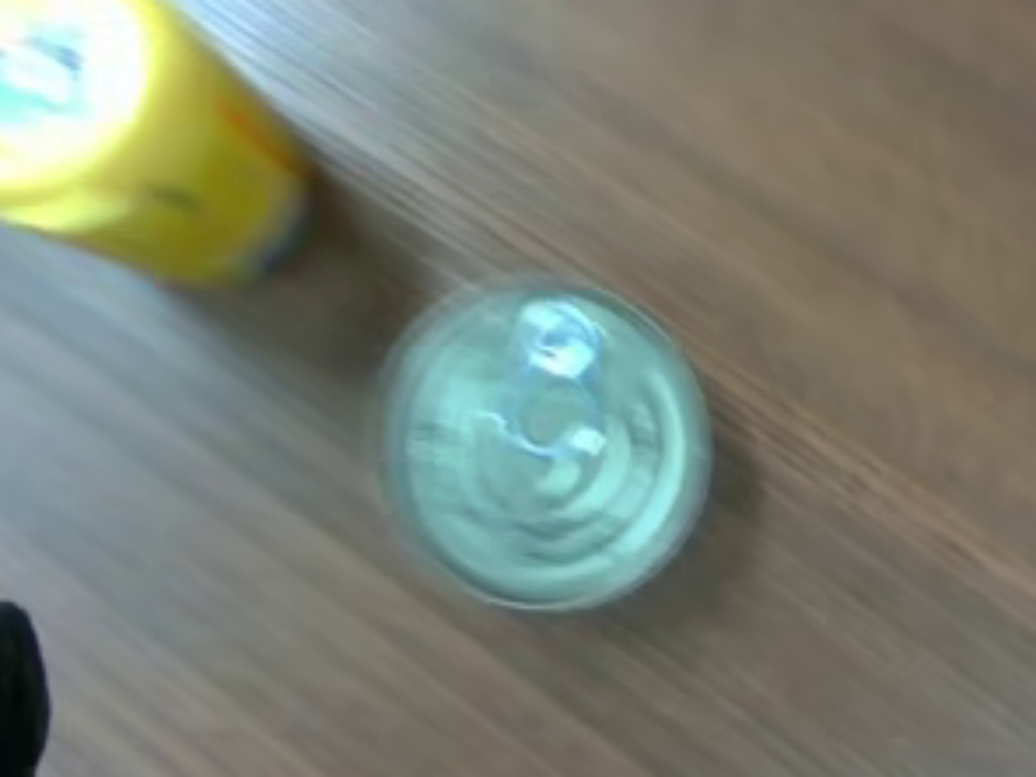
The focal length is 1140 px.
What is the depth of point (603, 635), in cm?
28.5
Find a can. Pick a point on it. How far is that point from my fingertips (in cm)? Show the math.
Where the fingertips would meet: pixel (588, 662), depth ~ 9.5 cm
Can: pixel (544, 393), depth ~ 26.7 cm
Forward = object depth - fingertip depth = 26.7 - 9.5 = 17.2 cm
Right of the fingertips ~ -1.1 cm
Down from the fingertips ~ 0.0 cm
Distance = sqrt(forward**2 + right**2 + down**2) = sqrt(17.2**2 + (-1.1)**2 + 0.0**2) = 17.2 cm
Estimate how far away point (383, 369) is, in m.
0.300
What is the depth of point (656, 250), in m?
0.304
